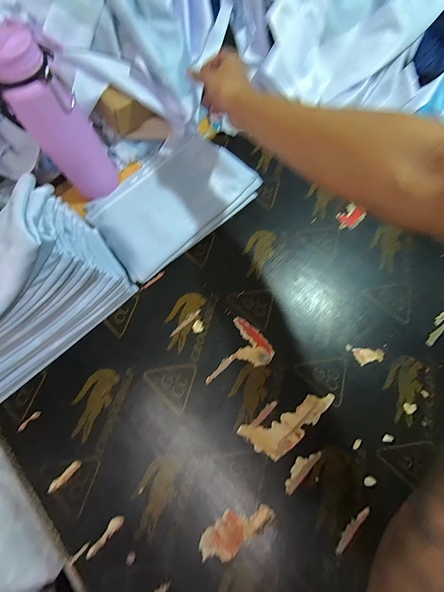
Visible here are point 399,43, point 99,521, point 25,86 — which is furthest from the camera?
point 399,43

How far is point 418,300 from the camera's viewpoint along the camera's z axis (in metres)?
0.508

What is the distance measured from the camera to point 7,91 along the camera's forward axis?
316 mm

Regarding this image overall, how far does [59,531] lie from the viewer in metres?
0.420

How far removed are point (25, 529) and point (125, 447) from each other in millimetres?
248

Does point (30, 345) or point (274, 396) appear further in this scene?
point (274, 396)

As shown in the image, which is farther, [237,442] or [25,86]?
[237,442]

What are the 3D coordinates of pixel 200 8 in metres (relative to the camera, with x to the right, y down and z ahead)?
(-0.040, -0.519, 0.423)

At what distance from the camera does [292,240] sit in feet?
1.759

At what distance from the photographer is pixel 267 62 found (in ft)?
1.613

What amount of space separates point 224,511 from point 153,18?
790 millimetres

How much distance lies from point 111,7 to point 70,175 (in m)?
0.280

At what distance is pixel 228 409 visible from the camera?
461mm

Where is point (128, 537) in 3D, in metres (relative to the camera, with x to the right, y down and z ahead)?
(-0.133, 0.337, 0.418)

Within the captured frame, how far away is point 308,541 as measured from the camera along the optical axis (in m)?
0.419

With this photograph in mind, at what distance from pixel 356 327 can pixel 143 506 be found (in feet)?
1.460

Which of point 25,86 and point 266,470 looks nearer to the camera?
point 25,86

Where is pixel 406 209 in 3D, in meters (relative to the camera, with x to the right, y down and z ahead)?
(0.163, -0.078, 0.230)

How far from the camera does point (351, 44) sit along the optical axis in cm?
48.6

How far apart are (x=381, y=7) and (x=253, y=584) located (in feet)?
3.168

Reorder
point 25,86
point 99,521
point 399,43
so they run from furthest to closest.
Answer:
point 399,43 → point 99,521 → point 25,86

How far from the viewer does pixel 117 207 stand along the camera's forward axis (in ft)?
1.684

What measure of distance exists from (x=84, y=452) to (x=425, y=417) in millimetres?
546
